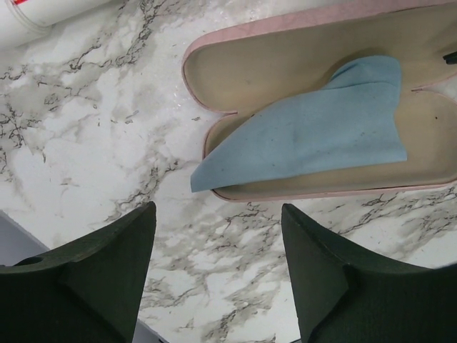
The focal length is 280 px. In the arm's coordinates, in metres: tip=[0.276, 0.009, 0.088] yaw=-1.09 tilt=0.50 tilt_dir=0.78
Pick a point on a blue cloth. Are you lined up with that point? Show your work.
Blue cloth: at (338, 126)
Spot straight below the gripper: (228, 184)
Gap right in the picture: about 0.068 m
Gap up in the picture: about 0.035 m
Picture right, in the arm's axes = (cos(yaw), sin(yaw)) = (cos(-1.09), sin(-1.09)) = (0.462, -0.887)
Picture up, in the arm's axes = (-sin(yaw), cos(yaw)) = (0.887, 0.462)
Move = gap right * picture right + gap up * picture up = 0.068 * (0.462, -0.887) + 0.035 * (0.887, 0.462) = (0.062, -0.044) m
New position = tip + move = (0.276, 0.009) + (0.062, -0.044) = (0.338, -0.035) m
Distance to move = sqrt(0.062^2 + (-0.044)^2) = 0.076 m
Lined up (within 0.02 m)? 0.076 >= 0.02, so no
